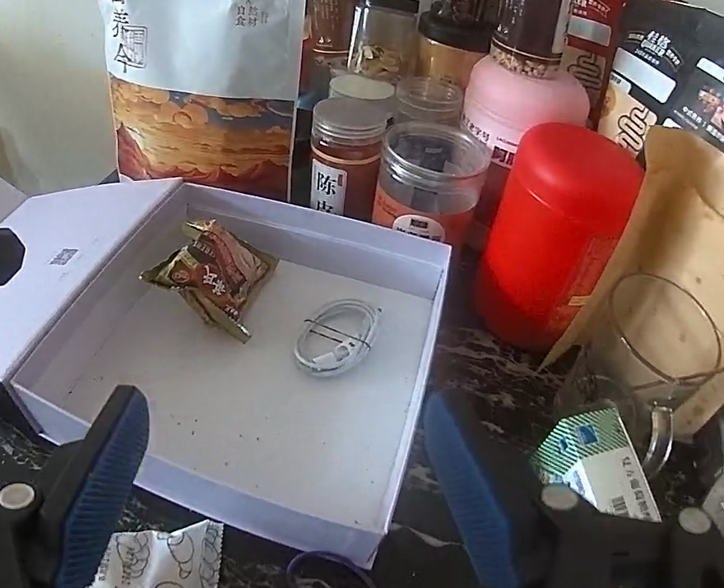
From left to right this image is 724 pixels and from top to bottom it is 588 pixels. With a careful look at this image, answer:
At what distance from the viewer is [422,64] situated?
436mm

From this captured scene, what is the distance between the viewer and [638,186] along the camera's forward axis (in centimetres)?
29.0

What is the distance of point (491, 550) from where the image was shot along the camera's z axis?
0.076 m

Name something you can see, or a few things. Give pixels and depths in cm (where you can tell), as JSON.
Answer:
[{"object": "box", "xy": [408, 415]}, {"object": "snack", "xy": [214, 280], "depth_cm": 32.8}]

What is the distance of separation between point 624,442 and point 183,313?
314 millimetres

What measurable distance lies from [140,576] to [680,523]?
22.4cm

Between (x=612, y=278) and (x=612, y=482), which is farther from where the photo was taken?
(x=612, y=278)

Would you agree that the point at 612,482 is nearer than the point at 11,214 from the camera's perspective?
Yes

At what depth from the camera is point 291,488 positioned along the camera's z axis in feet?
0.926

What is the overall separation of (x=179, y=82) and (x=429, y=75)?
0.226 m

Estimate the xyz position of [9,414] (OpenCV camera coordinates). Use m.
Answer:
(-0.237, 0.088, 0.278)

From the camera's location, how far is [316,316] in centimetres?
37.3

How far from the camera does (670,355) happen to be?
1.005 feet

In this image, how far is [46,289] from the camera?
293mm

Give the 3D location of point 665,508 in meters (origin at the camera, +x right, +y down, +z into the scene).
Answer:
(0.224, 0.155, 0.294)

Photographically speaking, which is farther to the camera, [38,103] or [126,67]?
[38,103]

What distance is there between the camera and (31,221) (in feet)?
1.296

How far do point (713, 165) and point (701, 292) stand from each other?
8.1 cm
